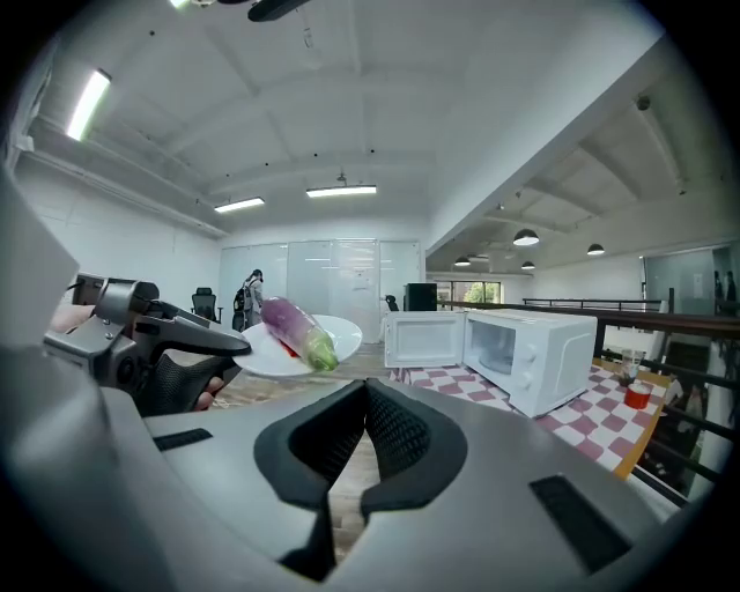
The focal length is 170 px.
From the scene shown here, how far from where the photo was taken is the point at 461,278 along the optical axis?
5340mm

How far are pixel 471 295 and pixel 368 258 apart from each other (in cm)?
371.3

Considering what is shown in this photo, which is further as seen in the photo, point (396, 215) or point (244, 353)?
point (396, 215)

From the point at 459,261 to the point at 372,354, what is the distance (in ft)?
13.705

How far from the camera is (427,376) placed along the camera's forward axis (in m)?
0.641

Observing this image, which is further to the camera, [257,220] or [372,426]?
[257,220]

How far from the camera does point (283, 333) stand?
173 millimetres

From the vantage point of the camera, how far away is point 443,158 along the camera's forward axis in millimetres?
2548

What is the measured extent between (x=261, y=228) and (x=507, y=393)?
5440mm

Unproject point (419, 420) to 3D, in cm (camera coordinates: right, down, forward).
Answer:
(2.2, 5.3, 6.3)

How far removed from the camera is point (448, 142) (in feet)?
7.344

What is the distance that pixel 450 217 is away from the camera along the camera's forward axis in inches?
105.27

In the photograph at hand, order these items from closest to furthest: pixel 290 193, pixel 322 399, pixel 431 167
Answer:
pixel 322 399
pixel 431 167
pixel 290 193

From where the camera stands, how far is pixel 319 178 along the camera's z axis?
11.170 ft

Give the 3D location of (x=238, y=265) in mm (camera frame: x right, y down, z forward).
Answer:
(-3542, -785, 4163)

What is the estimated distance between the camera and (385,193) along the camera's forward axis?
390.9 centimetres

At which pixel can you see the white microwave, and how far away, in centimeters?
[527,353], 35.0 centimeters

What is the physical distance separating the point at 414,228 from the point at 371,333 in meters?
2.684
